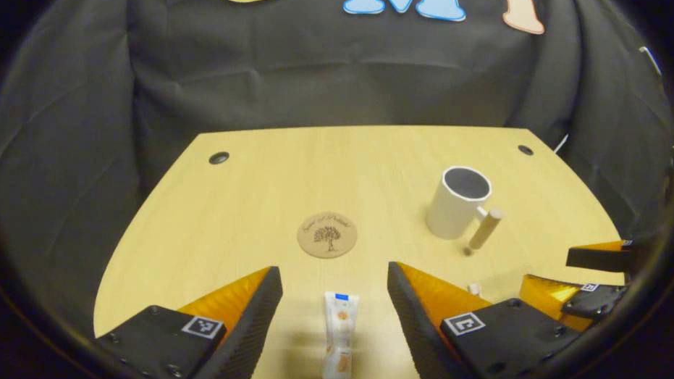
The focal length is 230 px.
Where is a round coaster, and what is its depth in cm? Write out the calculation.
Position in the image: (329, 229)
Edges: (298, 240), (356, 230)
Size in the image = sqrt((356 - 298)^2 + (240 - 230)^2) = 59 px
Physical size ≈ 9.5 cm
Depth = focal length * physical size / size in the image = 230 * 9.5 / 59 = 37.0 cm
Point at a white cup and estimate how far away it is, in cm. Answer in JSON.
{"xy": [464, 189], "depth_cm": 33.3}
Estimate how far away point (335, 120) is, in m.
0.82
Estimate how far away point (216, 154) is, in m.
0.59
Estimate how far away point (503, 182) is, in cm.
43.4
